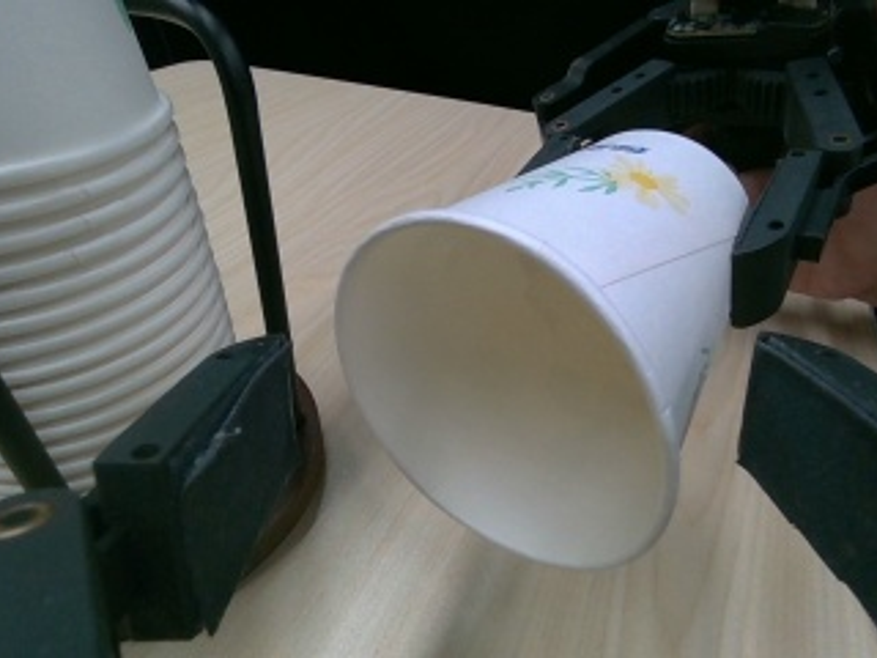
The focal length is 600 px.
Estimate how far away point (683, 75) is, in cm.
18.8
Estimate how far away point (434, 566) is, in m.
0.166
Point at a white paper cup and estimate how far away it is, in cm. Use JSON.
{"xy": [530, 302], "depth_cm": 9.3}
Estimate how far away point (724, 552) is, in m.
0.173
